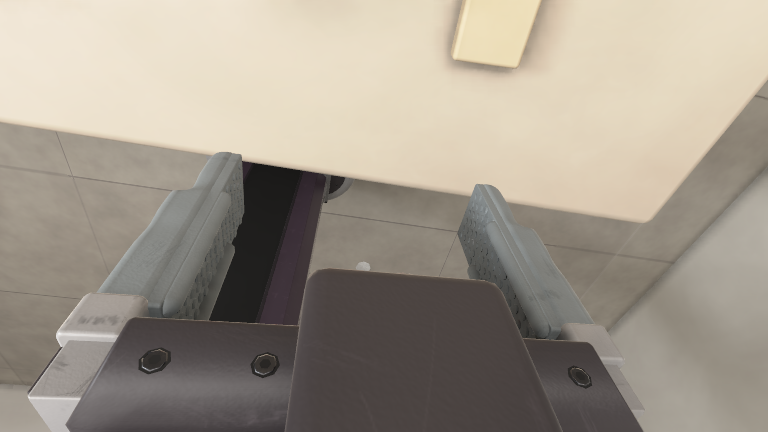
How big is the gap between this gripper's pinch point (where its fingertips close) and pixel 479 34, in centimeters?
22.2

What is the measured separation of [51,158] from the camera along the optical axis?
1.236 meters

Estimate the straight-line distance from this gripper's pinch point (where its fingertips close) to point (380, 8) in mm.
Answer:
222

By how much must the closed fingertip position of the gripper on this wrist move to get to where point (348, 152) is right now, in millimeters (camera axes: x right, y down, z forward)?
(-27, -59, 232)

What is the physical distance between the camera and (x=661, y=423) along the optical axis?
1551 millimetres

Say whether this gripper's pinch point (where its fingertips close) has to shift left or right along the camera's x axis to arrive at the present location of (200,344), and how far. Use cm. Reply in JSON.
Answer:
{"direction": "left", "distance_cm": 2.2}

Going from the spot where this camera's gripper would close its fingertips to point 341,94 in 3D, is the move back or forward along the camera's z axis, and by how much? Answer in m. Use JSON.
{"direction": "forward", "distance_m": 0.193}

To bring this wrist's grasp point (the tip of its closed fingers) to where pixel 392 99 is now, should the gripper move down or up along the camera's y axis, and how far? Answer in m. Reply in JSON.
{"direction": "up", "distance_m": 0.104}

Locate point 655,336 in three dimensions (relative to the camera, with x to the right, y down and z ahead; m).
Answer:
(1.202, 0.534, 1.636)

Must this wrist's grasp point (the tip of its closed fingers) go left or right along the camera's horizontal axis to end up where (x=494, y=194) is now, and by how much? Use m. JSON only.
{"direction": "right", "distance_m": 0.055}

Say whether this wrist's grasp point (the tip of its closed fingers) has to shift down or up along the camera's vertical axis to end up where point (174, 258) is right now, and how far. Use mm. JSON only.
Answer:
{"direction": "down", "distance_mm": 19}

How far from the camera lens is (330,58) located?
0.331 meters

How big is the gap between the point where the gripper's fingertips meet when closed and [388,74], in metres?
0.220

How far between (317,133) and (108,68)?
192mm

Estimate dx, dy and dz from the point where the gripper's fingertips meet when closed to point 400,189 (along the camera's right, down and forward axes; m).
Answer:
(0.070, -0.088, 1.179)

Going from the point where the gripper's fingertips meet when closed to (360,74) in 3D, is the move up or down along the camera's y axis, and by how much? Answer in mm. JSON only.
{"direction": "up", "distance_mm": 122}

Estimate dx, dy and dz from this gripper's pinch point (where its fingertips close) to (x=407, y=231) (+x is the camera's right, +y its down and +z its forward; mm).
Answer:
(103, 69, 1304)

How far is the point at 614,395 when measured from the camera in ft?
0.236

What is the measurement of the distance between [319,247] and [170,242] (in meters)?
1.431

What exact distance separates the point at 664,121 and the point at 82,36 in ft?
1.798
